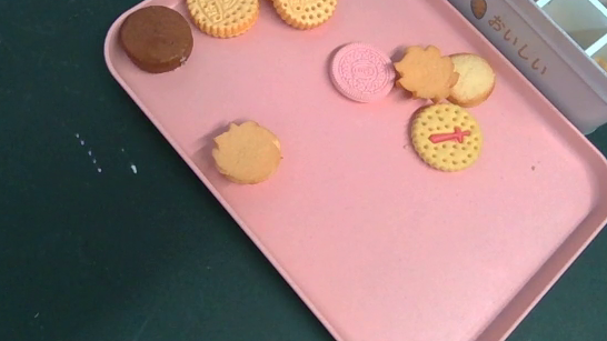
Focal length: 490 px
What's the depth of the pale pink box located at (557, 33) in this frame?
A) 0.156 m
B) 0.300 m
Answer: B
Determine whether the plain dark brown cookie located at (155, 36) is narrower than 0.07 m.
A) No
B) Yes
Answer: B
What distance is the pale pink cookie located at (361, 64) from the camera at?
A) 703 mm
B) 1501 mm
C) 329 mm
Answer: C
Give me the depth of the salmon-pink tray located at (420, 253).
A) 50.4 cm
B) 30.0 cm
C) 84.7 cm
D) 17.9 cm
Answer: B
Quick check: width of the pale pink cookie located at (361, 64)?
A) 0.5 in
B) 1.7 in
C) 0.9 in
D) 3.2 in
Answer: B
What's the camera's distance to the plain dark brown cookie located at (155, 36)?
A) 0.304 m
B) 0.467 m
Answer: A
